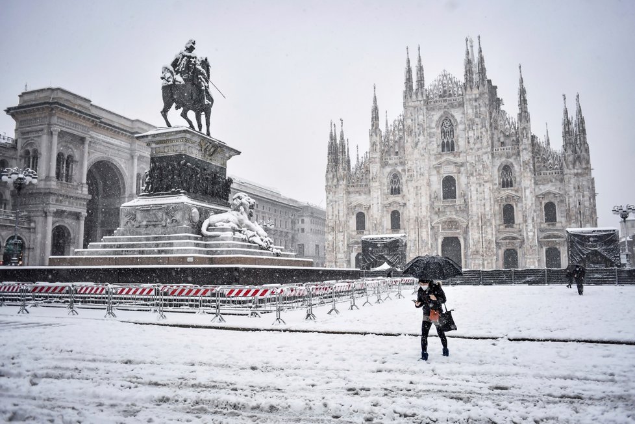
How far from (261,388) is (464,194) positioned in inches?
1738

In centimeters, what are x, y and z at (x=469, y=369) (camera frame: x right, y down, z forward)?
(208, 215, 642)

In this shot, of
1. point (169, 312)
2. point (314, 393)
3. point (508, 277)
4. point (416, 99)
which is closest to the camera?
point (314, 393)

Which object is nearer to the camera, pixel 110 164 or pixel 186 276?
pixel 186 276

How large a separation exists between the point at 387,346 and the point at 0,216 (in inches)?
1432

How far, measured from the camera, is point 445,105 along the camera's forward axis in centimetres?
4825

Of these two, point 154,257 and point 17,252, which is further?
point 17,252

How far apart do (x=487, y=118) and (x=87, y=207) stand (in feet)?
131

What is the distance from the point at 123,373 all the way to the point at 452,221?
144 ft

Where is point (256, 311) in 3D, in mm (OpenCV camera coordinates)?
(-1552, 2531, 12039)

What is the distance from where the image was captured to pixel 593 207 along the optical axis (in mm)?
42688

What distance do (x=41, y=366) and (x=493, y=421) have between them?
5.83 m

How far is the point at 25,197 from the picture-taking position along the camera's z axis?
3753cm

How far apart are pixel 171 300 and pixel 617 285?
2670 centimetres

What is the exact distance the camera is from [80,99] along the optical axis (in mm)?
40750

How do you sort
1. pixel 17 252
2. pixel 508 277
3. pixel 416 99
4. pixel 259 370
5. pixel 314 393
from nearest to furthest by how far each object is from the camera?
pixel 314 393 < pixel 259 370 < pixel 17 252 < pixel 508 277 < pixel 416 99

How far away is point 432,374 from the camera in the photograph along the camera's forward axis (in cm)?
619

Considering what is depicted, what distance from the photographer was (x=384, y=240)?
4234 cm

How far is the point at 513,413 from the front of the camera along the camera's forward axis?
4.68 metres

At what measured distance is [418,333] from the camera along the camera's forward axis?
9.45 metres

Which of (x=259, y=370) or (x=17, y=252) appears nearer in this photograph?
(x=259, y=370)

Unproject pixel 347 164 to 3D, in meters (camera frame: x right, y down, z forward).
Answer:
(3.35, -5.29, 52.25)

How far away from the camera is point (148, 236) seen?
53.1 ft
